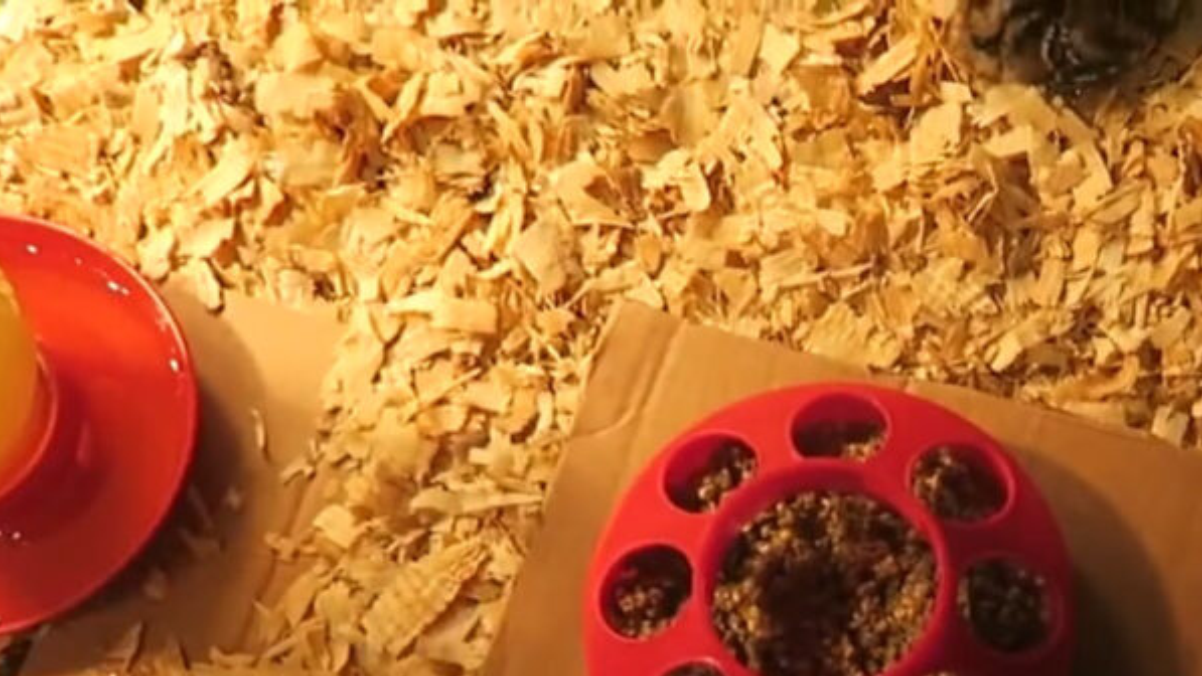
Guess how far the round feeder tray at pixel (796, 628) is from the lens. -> around 97.0 centimetres
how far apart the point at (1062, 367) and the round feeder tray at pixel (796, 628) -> around 15.6 centimetres
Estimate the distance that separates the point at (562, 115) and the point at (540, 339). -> around 8.6 centimetres
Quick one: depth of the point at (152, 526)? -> around 102.6 centimetres
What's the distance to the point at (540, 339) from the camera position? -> around 105.8 centimetres
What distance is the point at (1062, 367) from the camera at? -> around 106.0 centimetres
